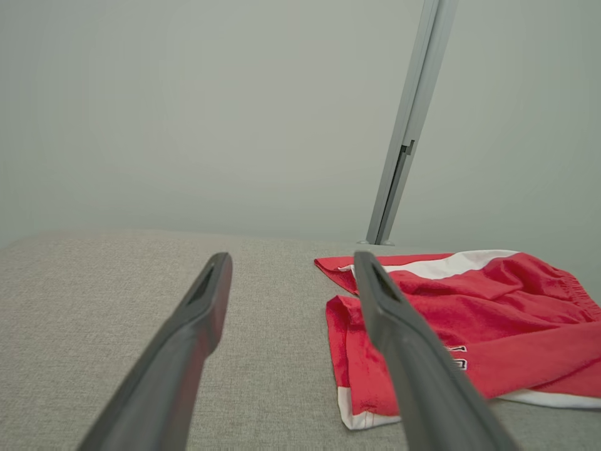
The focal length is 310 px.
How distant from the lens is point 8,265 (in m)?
0.338

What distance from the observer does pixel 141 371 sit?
0.202 feet

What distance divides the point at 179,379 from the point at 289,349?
0.209 meters

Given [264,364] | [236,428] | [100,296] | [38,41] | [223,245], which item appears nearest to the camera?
[236,428]

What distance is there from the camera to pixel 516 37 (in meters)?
0.646

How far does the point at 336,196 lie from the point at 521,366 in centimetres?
54.4

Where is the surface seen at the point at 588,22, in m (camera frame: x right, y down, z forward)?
(0.613, -0.435, 0.637)

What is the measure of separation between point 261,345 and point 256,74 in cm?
53.8

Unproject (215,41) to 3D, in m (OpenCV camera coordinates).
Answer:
(-0.161, -0.344, 0.583)

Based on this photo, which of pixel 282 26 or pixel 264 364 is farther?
pixel 282 26

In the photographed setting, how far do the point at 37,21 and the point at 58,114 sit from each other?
157 mm

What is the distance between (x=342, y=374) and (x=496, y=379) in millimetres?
114

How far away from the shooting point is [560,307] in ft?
1.034

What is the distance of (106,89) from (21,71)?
14.7cm

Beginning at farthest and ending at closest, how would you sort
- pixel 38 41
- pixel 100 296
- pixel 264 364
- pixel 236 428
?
1. pixel 38 41
2. pixel 100 296
3. pixel 264 364
4. pixel 236 428

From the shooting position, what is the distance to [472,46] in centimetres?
64.9

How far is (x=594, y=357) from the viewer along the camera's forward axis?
24.8cm

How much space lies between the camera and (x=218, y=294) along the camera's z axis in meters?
0.085

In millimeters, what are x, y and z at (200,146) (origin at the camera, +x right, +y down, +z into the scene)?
(-211, -166, 654)

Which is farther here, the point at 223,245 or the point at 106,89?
the point at 106,89

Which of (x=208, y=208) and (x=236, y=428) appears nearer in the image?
(x=236, y=428)

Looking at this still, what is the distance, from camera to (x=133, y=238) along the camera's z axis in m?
0.429

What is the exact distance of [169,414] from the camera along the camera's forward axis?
0.058 metres
